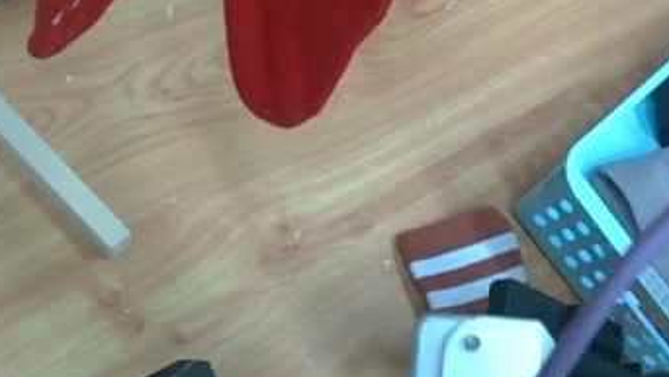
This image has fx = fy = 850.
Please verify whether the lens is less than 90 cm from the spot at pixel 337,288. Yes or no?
yes

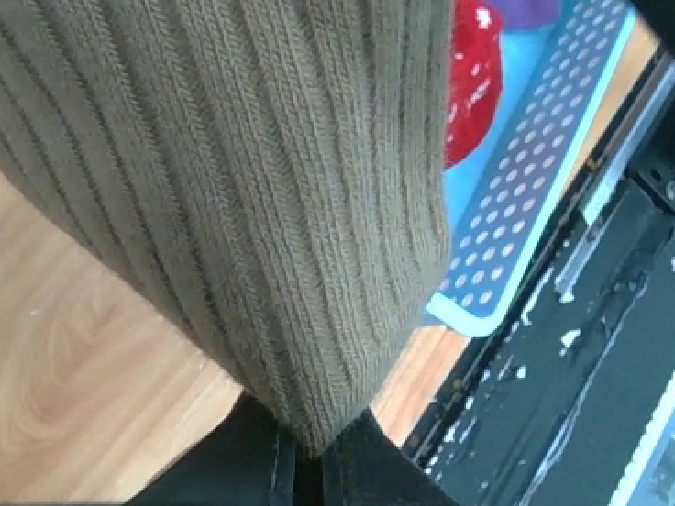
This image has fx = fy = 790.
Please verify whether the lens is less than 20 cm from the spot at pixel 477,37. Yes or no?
no

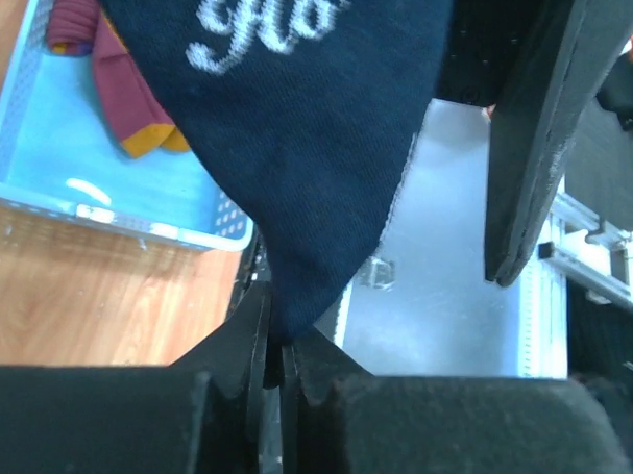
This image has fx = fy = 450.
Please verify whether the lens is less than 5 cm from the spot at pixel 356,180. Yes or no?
no

